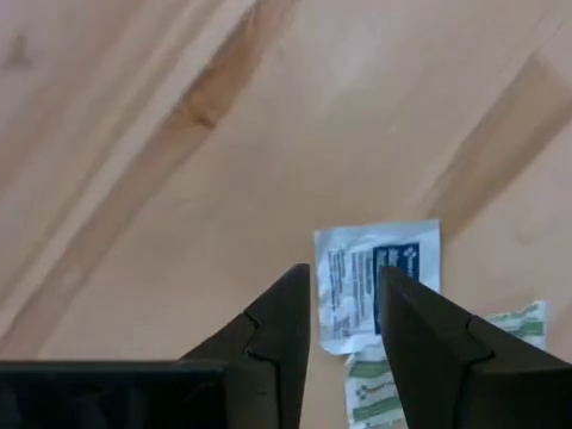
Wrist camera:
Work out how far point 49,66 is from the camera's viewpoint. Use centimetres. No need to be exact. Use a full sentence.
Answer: Point 49,66 sits 14 cm from the camera.
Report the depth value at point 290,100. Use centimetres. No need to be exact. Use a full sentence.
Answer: Point 290,100 lies at roughly 15 cm from the camera.
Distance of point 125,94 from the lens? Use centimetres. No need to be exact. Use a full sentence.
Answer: From the viewpoint of this photo, point 125,94 is 14 cm away.
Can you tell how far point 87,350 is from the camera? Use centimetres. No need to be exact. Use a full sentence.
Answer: From the viewpoint of this photo, point 87,350 is 15 cm away.
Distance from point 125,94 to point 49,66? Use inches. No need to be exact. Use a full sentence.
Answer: A straight line from point 49,66 to point 125,94 would be 1 in long.
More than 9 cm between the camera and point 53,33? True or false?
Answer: true
